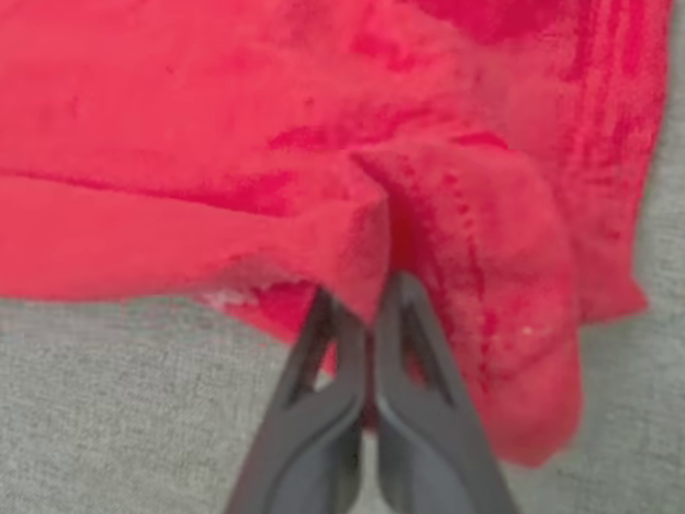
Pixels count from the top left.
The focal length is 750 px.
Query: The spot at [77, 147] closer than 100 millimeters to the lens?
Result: nope
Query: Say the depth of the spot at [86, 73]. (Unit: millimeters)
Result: 205 millimeters
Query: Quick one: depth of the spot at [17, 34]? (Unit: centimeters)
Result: 21.8 centimeters
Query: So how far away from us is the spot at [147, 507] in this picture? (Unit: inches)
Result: 7.3 inches
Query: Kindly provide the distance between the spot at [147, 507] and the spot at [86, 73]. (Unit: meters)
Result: 0.117 meters
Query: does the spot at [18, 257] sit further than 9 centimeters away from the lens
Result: yep
